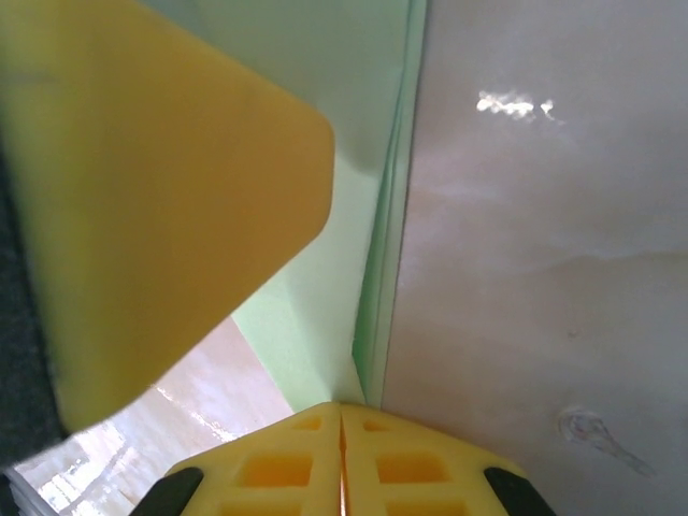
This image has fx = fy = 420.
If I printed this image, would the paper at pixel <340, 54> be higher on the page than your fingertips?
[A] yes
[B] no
A
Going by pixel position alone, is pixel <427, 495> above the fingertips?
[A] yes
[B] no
B
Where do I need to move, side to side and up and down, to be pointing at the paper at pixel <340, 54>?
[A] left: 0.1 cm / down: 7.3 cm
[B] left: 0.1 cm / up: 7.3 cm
B
